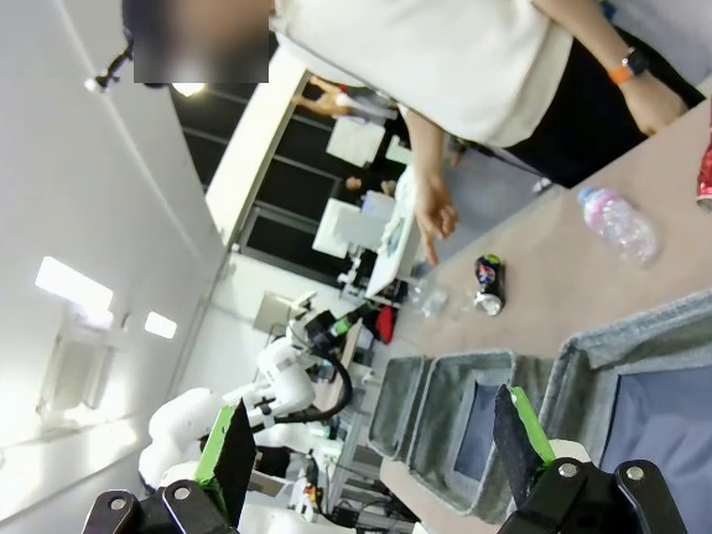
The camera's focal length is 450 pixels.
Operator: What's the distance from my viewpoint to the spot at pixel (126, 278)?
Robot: 329.5 cm
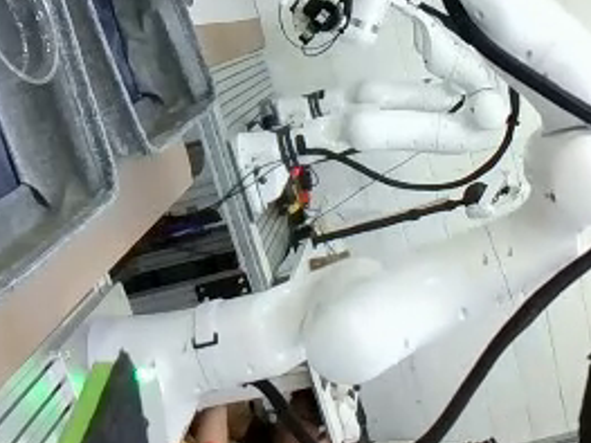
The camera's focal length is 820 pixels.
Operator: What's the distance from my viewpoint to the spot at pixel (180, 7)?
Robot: 100.2 cm
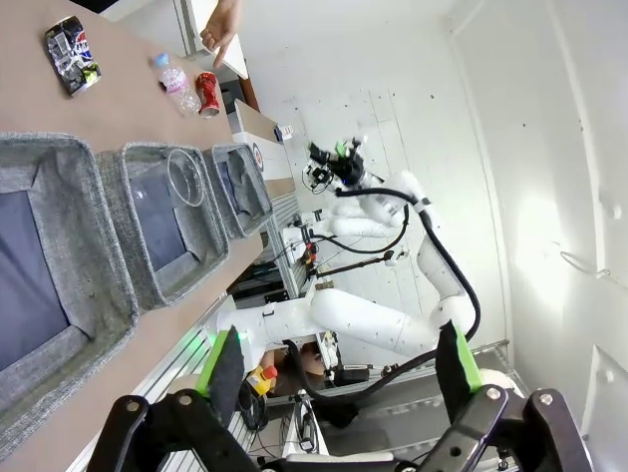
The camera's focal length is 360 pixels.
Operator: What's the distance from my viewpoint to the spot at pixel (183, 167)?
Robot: 65.9 cm
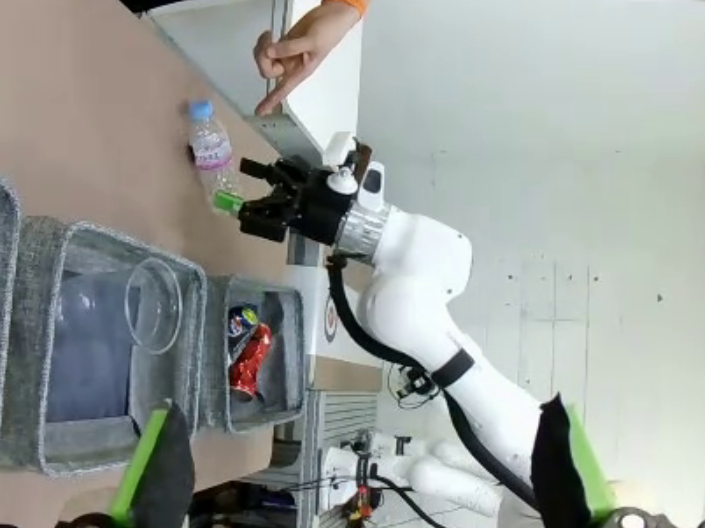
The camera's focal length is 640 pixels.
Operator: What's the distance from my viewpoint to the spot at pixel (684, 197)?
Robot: 336.9 cm
